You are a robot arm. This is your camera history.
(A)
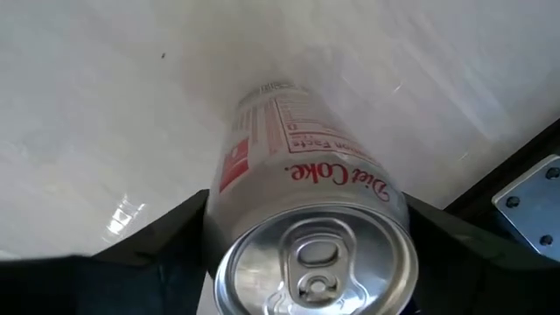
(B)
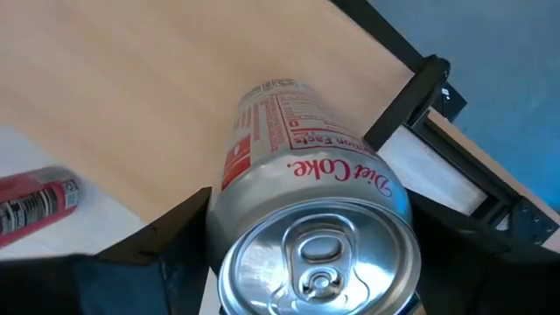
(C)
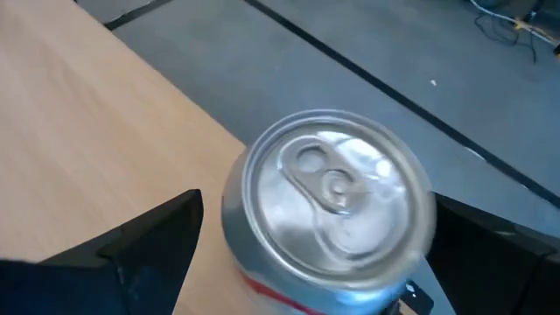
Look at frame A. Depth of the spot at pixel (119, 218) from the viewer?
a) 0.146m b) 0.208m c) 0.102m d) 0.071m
b) 0.208m
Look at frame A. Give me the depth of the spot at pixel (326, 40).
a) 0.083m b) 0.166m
b) 0.166m
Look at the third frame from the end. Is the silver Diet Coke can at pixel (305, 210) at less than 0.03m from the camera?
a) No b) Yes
a) No
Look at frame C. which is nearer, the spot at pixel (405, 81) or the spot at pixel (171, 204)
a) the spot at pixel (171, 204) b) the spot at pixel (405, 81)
a) the spot at pixel (171, 204)
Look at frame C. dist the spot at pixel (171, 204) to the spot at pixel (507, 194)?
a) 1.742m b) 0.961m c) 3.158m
a) 1.742m
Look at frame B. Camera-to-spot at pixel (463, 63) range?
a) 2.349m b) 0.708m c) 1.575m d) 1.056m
d) 1.056m
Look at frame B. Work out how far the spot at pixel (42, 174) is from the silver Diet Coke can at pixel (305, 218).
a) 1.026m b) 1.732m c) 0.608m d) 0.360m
d) 0.360m
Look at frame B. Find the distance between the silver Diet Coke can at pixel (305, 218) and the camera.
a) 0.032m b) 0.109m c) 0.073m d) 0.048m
c) 0.073m
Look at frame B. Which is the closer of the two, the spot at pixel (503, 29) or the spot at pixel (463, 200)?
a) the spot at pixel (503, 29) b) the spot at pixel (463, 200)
b) the spot at pixel (463, 200)
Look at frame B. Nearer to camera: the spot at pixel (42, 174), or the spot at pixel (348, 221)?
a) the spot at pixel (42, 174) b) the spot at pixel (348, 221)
b) the spot at pixel (348, 221)
